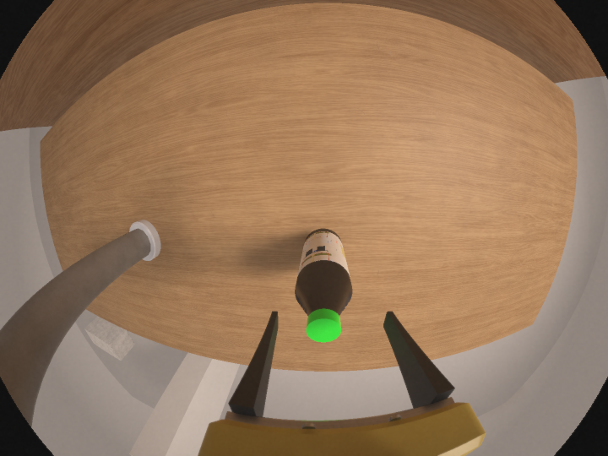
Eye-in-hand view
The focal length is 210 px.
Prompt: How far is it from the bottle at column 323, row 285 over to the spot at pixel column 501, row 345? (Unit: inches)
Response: around 103.0 inches

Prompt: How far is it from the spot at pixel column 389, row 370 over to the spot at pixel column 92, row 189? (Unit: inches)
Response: around 80.8 inches

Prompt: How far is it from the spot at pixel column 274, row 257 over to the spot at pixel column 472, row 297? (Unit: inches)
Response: around 17.7 inches

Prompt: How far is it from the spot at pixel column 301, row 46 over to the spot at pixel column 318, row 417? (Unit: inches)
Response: around 112.8 inches

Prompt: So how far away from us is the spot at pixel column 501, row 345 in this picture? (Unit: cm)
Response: around 126.4 centimeters

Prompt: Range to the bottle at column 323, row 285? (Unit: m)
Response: around 0.195 meters

